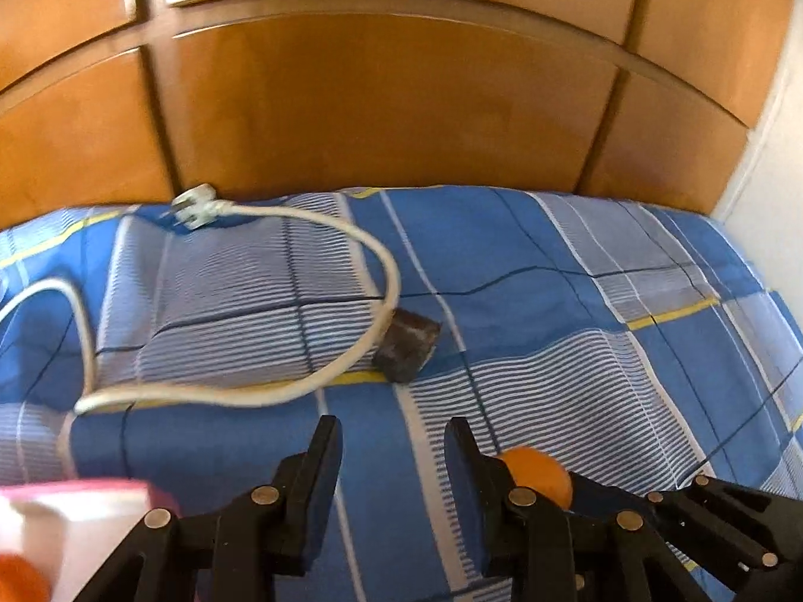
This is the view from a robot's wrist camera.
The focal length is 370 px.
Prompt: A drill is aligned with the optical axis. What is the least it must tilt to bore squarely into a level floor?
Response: approx. 39 deg

